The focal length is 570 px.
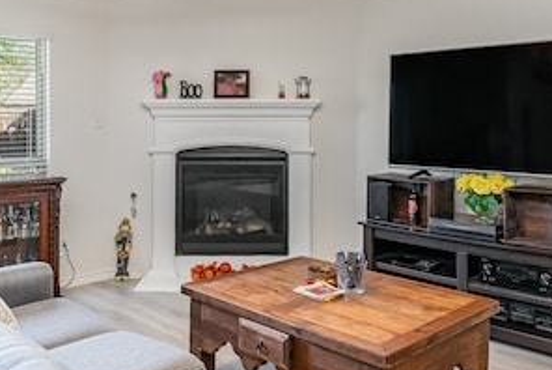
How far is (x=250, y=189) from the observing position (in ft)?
16.6

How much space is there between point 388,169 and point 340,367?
9.17ft

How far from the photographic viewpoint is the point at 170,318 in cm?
414

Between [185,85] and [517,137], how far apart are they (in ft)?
8.86

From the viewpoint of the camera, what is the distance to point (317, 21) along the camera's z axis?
4981 mm

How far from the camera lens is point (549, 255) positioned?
3.58m

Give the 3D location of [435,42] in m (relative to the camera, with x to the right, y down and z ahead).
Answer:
(1.31, -1.18, 4.58)

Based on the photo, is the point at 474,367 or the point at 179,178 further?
the point at 179,178

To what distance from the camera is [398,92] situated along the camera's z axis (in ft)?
14.7

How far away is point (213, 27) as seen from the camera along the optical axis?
494cm

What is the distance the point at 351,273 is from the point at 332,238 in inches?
88.7

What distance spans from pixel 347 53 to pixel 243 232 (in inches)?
72.6

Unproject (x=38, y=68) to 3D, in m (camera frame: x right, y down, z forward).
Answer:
(-1.98, -0.98, 4.61)

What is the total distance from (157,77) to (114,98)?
0.44 m

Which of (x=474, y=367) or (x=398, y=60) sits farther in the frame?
(x=398, y=60)

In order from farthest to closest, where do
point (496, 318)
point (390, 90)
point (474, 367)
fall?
point (390, 90) → point (496, 318) → point (474, 367)

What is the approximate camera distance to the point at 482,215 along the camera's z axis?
4.08 metres

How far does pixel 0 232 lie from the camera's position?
4.01 m

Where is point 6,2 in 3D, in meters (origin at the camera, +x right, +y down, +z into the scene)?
(-2.12, -1.44, 4.28)

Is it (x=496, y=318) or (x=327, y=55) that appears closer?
(x=496, y=318)

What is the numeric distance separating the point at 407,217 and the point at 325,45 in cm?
170

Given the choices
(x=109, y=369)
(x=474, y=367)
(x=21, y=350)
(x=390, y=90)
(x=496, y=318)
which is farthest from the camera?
(x=390, y=90)

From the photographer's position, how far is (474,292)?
3.93 metres
